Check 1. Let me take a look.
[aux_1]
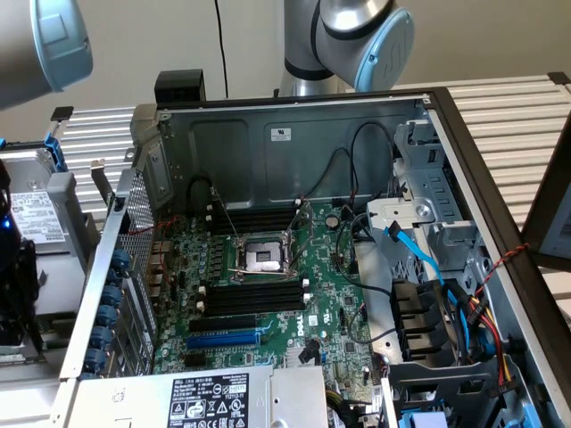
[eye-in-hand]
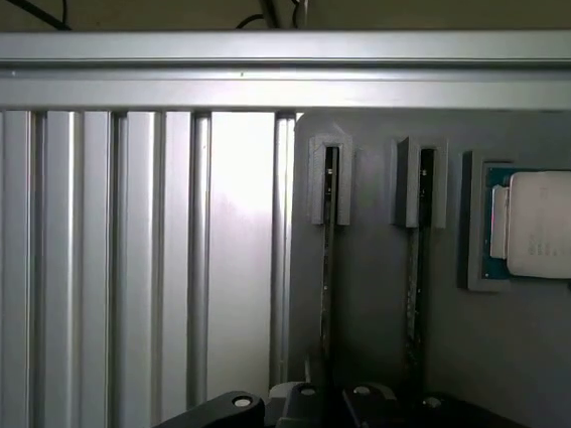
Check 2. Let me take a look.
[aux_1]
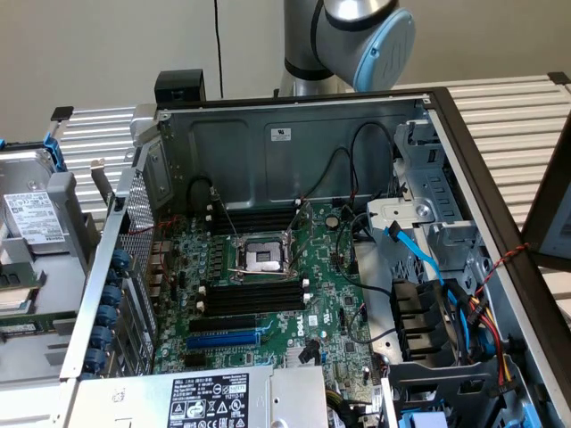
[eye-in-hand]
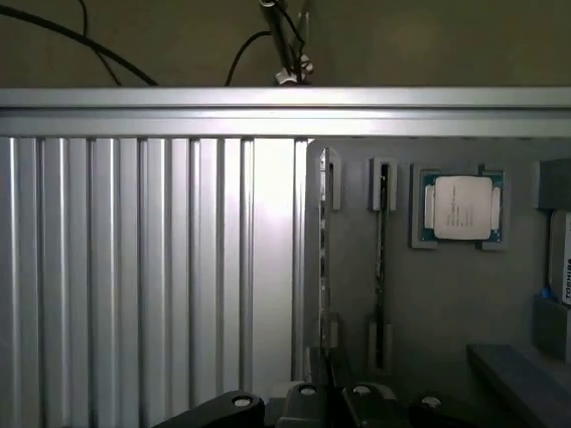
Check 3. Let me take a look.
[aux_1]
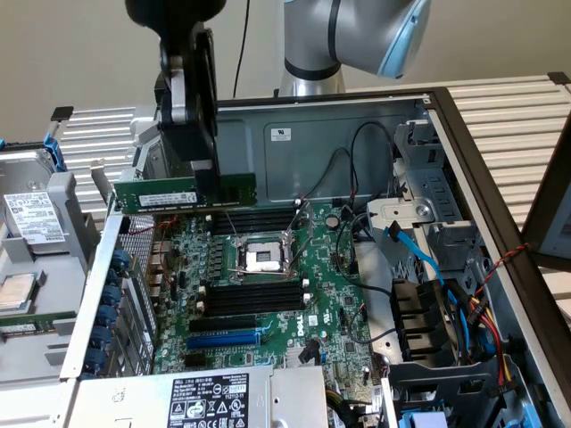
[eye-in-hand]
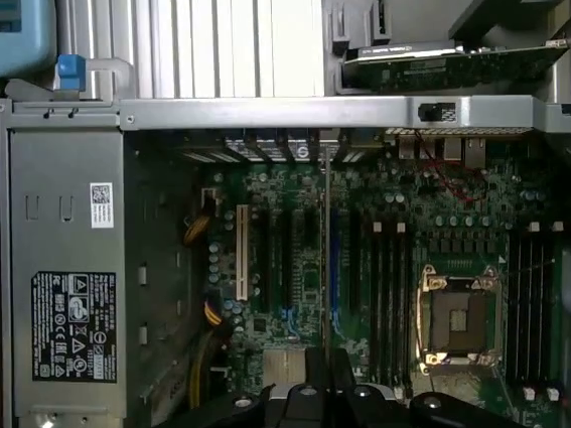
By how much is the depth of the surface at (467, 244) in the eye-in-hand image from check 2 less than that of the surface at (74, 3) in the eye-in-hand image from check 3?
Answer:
11.8 cm
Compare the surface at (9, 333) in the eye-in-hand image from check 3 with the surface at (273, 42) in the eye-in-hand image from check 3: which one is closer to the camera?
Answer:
the surface at (9, 333) in the eye-in-hand image from check 3
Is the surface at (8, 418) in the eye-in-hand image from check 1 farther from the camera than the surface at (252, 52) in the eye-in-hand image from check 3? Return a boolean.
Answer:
false
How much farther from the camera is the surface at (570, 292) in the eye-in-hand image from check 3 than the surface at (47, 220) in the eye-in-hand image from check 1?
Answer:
15.1 cm
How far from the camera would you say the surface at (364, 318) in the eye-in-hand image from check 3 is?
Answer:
approximately 36.5 cm
